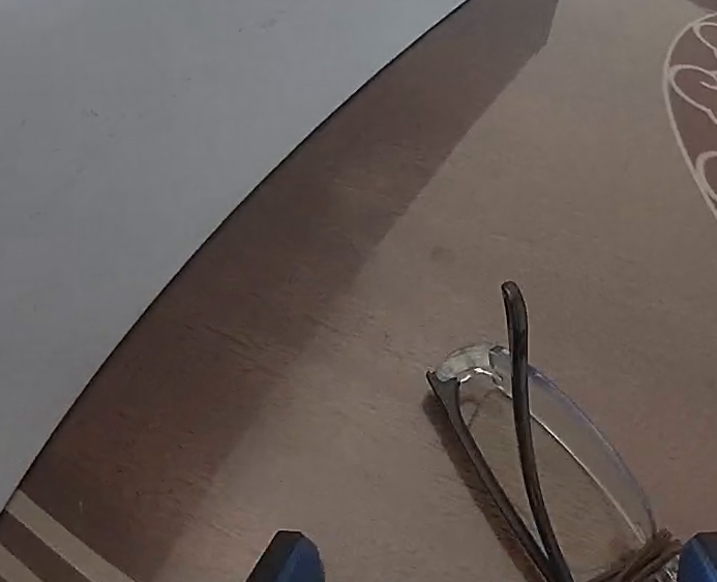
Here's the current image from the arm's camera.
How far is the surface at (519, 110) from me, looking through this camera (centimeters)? 21.0 cm
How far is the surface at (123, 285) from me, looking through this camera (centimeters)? 14.8 cm
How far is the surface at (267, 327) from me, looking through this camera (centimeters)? 15.9 cm
